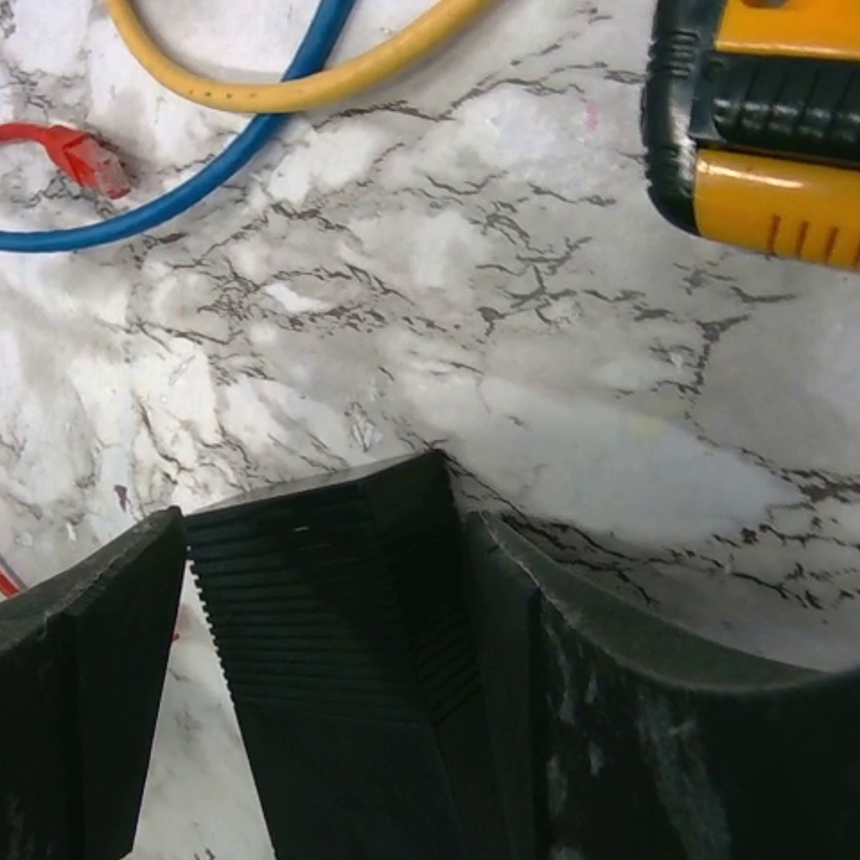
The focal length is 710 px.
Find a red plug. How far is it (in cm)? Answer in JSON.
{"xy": [76, 151], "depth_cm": 20.0}
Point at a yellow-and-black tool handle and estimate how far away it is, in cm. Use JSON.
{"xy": [781, 112], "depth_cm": 8.8}
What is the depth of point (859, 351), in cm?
10.3
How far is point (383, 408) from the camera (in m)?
0.16
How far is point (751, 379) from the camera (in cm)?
11.3
